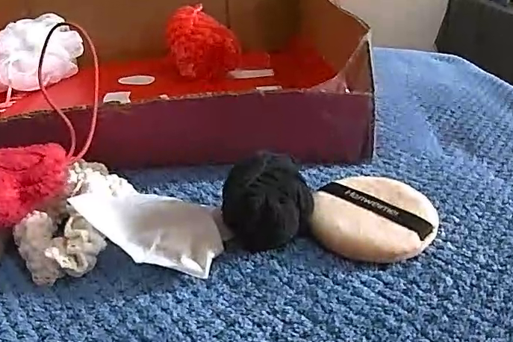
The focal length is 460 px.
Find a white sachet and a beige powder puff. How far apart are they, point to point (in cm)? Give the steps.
White sachet: at (159, 233), depth ≈ 17.1 cm
Beige powder puff: at (379, 210), depth ≈ 17.5 cm
Difference across the image ≈ 8.7 cm
Depth difference = 17.5 - 17.1 = 0.4 cm
Total distance = √(difference across the image² + depth difference²) = √(8.7² + 0.4²) = 8.7 cm
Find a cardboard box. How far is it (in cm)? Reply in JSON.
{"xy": [140, 140], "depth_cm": 22.1}
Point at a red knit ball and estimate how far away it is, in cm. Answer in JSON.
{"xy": [204, 42], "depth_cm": 34.1}
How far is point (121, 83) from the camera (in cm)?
37.2
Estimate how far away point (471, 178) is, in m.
0.21
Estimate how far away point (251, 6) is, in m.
0.41
